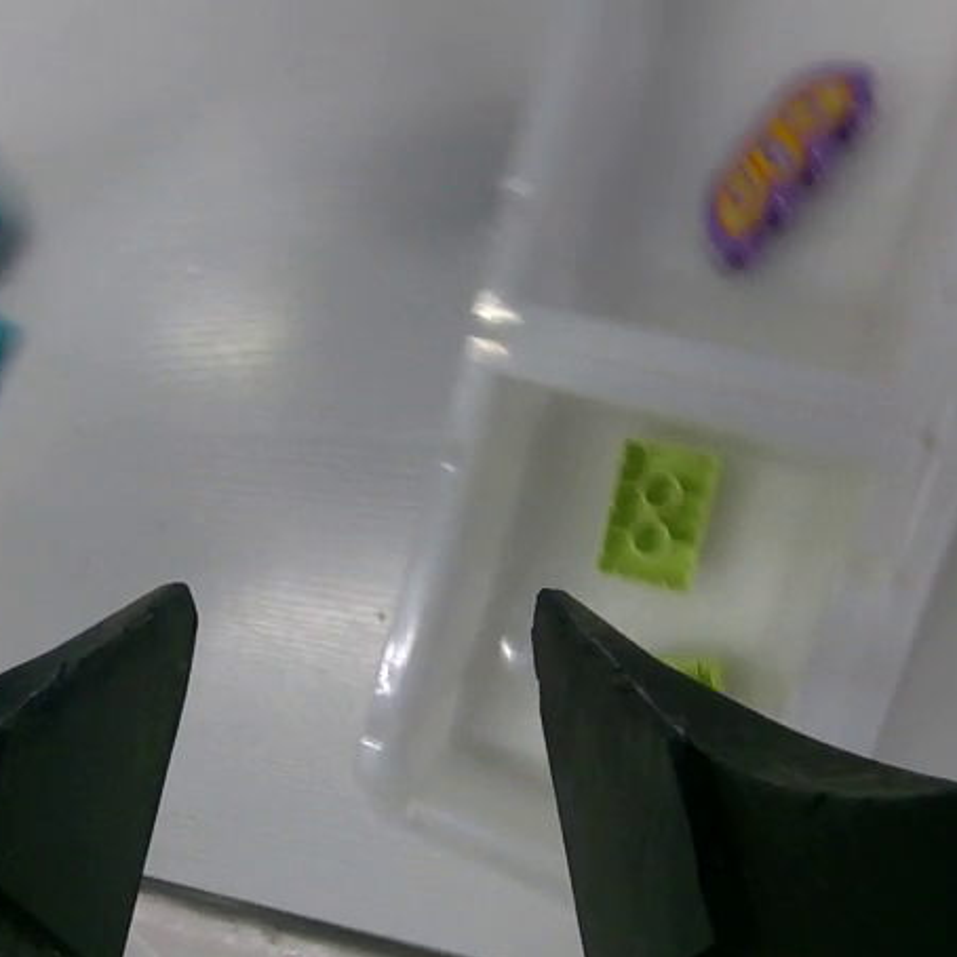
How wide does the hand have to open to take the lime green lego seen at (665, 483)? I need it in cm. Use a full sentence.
Measured across, the lime green lego seen at (665, 483) comes to 3 centimeters.
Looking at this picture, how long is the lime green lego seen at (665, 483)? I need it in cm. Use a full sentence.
Judging from the image, the lime green lego seen at (665, 483) is about 5 centimeters long.
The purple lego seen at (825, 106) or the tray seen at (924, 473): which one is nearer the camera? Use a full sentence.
Looking at the purple lego seen at (825, 106) and the tray seen at (924, 473), what sits nearer the lens is the tray.
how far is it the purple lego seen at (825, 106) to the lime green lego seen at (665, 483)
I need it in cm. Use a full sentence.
The estimated distance from the lime green lego seen at (665, 483) to the purple lego seen at (825, 106) is 12 centimeters.
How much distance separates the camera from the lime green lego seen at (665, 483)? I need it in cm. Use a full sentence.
The lime green lego seen at (665, 483) sits 27 centimeters from the camera.
